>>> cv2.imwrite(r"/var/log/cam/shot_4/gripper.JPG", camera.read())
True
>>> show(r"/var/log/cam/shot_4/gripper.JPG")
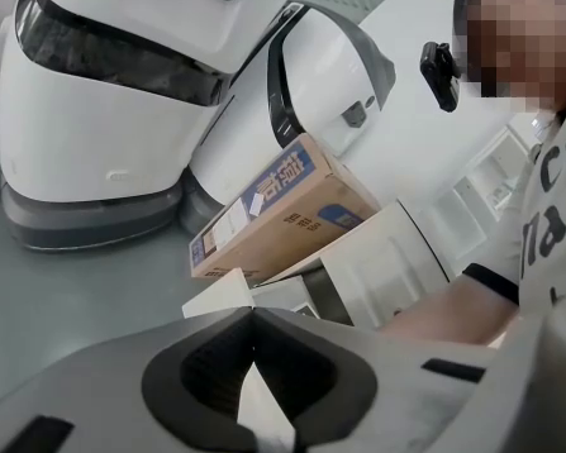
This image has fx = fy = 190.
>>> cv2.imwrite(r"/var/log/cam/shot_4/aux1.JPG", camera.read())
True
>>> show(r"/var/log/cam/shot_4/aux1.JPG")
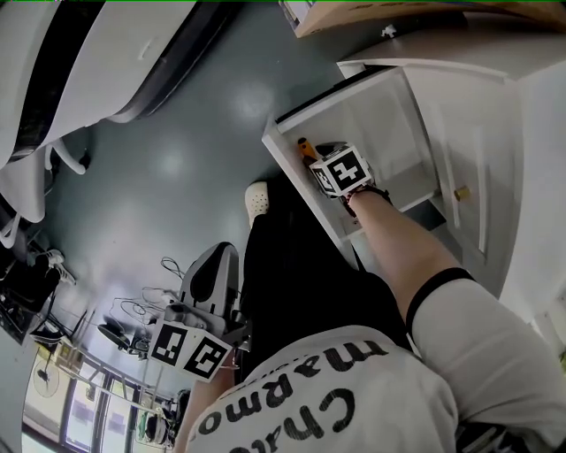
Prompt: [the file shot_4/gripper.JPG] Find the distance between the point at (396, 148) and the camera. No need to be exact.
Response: 88 centimetres

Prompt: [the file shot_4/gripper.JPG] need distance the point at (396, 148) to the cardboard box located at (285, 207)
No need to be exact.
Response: 78 centimetres

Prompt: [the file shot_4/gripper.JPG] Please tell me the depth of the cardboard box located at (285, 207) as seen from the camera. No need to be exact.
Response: 47 centimetres

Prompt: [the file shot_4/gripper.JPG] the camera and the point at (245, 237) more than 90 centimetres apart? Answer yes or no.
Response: No

